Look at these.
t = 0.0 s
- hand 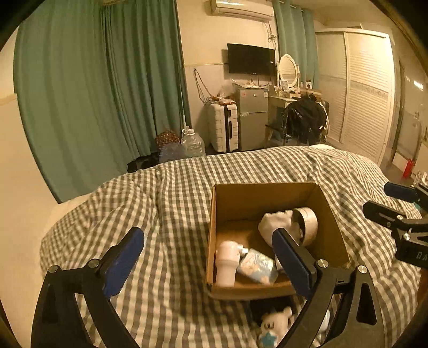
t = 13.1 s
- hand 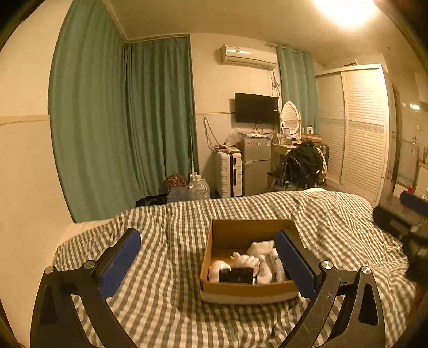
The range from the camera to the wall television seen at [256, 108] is 84.2 in.
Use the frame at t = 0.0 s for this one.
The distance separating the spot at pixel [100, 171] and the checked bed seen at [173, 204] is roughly 42.1 in.
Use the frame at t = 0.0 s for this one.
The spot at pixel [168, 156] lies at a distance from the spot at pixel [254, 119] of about 42.8 in.
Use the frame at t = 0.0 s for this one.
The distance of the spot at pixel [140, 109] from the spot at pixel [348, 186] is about 86.3 in.
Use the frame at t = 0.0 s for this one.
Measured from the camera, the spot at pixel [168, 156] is 67.5 in away.
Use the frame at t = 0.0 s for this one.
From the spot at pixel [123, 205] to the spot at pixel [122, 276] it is 10.2 in.
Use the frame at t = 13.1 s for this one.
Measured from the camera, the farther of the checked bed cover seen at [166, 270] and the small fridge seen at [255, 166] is the small fridge.
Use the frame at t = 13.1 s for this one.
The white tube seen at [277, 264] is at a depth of 12.4 in.
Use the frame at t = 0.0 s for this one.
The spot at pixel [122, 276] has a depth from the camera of 2.8 in.
